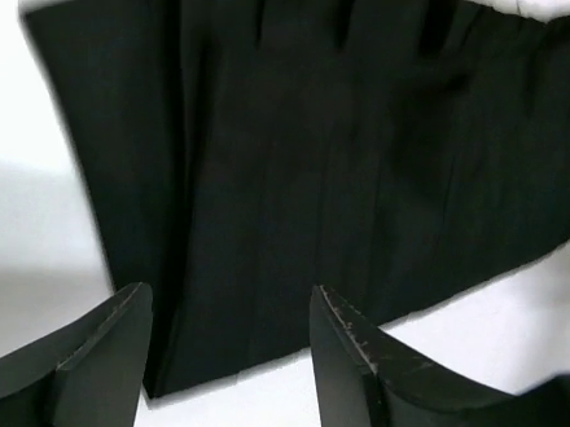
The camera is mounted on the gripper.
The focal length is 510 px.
(1) Is the surface at (x=437, y=322) farther from the camera than the skirt at (x=362, y=157)? Answer in JSON.
Solution: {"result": true}
(2) What's the spatial distance between the skirt at (x=362, y=157) and the surface at (x=312, y=242) in cm? Answer in JSON.
Solution: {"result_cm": 5.9}
(3) How far away does the surface at (x=93, y=414) sit from the point where this was shot in cm? Answer in JSON.
Solution: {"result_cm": 9.3}
(4) Depth estimate for the surface at (x=551, y=287), please. Report lengths in cm. Answer in JSON.
Solution: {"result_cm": 52.8}
(5) How far away from the viewer does the surface at (x=556, y=75) sit in cm? Answer in JSON.
Solution: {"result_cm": 41.0}
(6) Order the surface at (x=201, y=157) and the surface at (x=368, y=176) by distance to the camera: which is closest? Answer in JSON.
Solution: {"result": "surface at (x=201, y=157)"}
